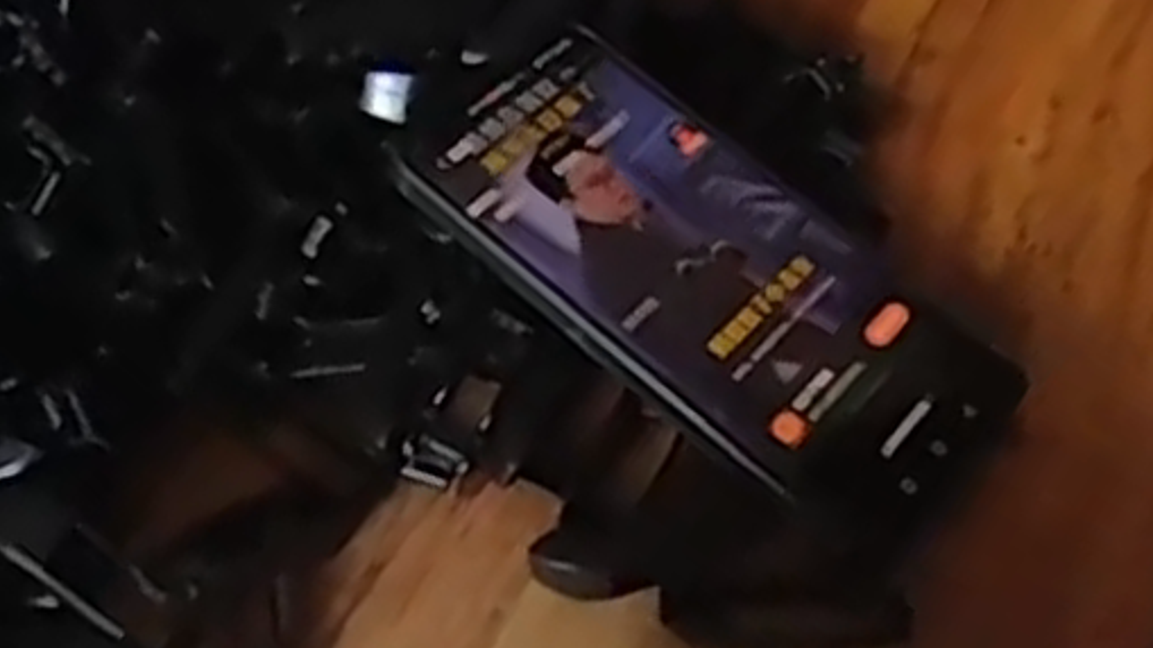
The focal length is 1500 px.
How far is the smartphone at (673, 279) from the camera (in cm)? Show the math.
Opposite edges: (451, 82), (963, 481)
Actual size parallel to the image plane ≈ 17.1 cm
Apparent size = √((963 − 451)² + (481 − 82)²) = 649 px
Depth = focal length × actual size ÷ apparent size = 1500 × 17.1 ÷ 649 = 39.5 cm
